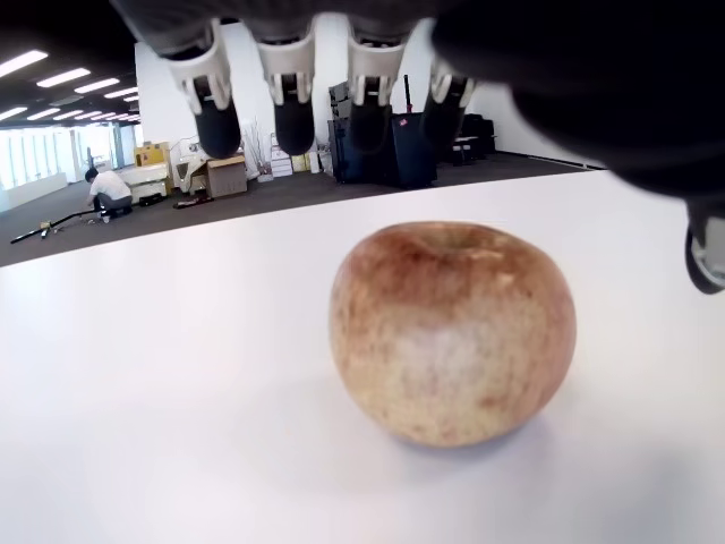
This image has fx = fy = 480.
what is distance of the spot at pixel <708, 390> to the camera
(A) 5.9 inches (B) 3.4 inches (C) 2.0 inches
A
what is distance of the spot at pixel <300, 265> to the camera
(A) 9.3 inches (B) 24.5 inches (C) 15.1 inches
C
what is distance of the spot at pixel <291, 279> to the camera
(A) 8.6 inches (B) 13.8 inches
B
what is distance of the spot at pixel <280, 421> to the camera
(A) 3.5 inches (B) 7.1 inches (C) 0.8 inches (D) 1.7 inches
B
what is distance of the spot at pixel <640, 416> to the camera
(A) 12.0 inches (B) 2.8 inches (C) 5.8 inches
C
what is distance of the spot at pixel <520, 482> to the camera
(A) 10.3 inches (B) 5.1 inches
B
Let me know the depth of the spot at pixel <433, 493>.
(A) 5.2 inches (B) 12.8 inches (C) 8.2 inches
A
